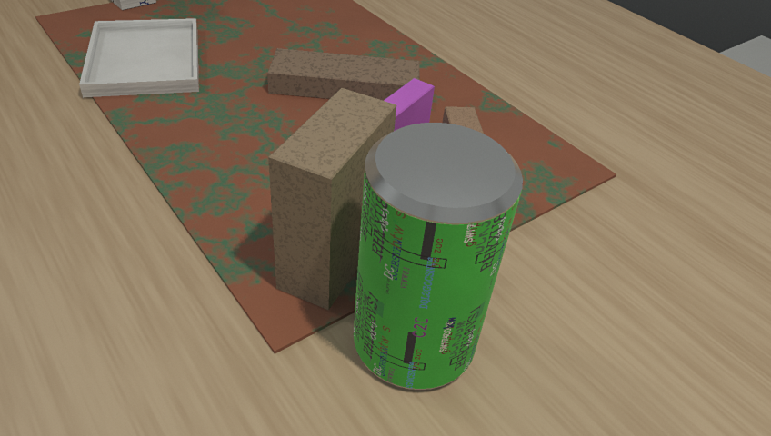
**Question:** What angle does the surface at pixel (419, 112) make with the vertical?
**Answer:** 0°.

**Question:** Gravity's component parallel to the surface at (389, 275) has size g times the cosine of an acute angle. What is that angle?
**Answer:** 0°.

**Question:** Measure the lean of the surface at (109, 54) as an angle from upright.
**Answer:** 90°.

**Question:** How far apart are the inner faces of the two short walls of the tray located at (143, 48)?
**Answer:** 4 in.

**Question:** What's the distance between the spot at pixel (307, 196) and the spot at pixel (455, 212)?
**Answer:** 3 in.

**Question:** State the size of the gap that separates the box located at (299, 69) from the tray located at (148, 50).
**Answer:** 2 in.

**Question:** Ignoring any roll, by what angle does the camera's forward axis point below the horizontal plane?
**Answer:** 42°.

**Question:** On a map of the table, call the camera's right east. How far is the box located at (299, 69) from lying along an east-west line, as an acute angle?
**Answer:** 2°.

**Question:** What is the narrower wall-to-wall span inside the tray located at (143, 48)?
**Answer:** 3 in.

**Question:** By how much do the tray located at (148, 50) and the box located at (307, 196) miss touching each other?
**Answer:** 7 in.

